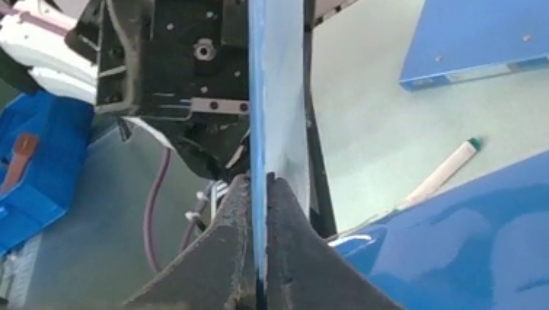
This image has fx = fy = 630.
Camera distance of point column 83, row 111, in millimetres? Point column 83, row 111 sits about 1065 millimetres away.
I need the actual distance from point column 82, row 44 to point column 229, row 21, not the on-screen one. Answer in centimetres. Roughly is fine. Roughly 22 centimetres.
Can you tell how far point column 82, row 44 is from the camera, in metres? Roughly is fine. Close to 0.57 metres.
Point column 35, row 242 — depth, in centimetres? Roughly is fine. Maybe 96 centimetres.
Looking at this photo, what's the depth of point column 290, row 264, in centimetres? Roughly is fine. Estimated at 9 centimetres.
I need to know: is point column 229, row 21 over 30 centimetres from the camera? Yep
